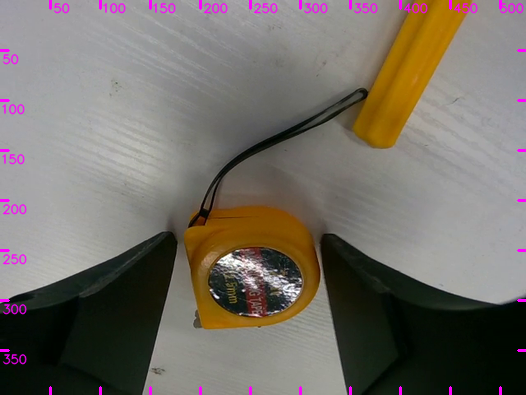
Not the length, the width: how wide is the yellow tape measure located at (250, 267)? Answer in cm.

5.2

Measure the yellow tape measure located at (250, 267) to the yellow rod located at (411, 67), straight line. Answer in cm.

9.2

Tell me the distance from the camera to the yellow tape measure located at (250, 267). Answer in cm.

13.0

